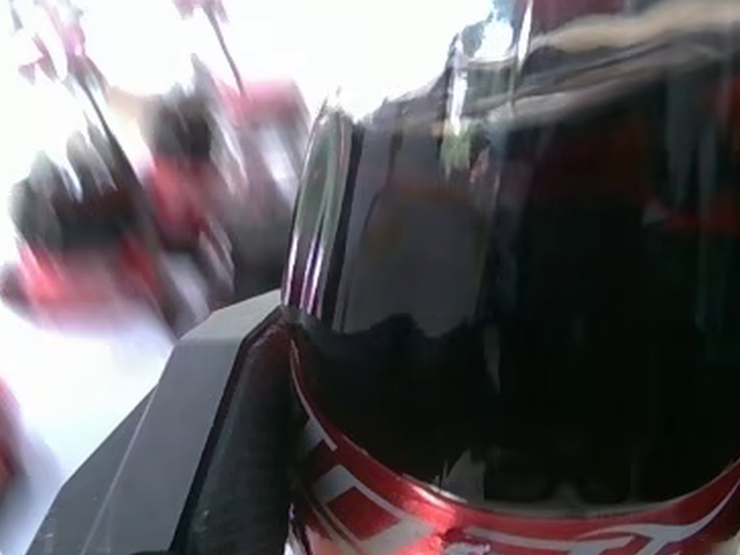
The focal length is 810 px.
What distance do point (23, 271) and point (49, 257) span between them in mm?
13

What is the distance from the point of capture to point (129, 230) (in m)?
0.279

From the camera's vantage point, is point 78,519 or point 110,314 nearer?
point 78,519

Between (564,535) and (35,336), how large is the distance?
254 millimetres

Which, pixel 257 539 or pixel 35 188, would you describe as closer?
pixel 257 539

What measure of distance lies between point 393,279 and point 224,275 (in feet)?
0.678

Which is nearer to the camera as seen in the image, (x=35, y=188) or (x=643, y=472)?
(x=643, y=472)

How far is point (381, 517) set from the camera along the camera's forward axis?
7.2 cm

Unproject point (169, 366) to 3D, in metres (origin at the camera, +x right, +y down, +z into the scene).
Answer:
(-0.019, 0.008, 0.079)

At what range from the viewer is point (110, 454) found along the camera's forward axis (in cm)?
7.0

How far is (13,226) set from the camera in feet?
0.963

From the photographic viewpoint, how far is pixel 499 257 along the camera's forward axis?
0.062 m

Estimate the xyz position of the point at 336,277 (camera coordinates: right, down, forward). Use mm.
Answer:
(-3, 0, 71)

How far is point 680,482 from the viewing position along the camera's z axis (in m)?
0.067

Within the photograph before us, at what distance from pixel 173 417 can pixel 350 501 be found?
17 millimetres

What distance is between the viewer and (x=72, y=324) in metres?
0.290

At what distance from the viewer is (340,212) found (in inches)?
2.77

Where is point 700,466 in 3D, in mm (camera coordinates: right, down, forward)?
(28, 16, 67)

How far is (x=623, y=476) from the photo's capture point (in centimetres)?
6.5
